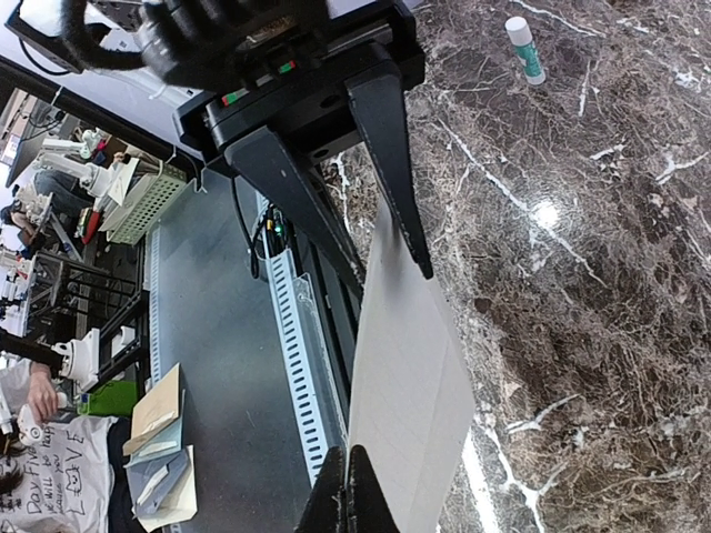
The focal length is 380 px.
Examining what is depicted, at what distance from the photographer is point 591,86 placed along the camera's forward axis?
32.7 centimetres

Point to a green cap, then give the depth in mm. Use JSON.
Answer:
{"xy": [521, 47], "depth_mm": 323}

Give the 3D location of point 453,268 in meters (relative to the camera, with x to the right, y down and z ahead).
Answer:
(0.111, 0.001, 0.378)

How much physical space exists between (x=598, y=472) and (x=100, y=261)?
12.207ft

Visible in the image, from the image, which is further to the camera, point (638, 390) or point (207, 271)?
point (207, 271)

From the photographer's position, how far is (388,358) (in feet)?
0.399

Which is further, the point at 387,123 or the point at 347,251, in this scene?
the point at 347,251

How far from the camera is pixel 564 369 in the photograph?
28.5cm

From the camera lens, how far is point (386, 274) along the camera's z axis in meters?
0.130

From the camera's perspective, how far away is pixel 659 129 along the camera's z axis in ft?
0.894

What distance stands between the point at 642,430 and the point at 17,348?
114.5cm

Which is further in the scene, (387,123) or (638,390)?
(638,390)

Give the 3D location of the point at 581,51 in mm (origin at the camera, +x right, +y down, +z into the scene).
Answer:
(281, -257, 342)

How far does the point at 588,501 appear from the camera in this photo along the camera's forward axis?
0.767 feet

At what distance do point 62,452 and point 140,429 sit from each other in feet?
1.348

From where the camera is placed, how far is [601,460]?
0.788ft

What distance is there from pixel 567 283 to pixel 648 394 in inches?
4.93

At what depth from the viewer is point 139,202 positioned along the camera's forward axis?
0.775 metres

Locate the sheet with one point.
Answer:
[413,389]
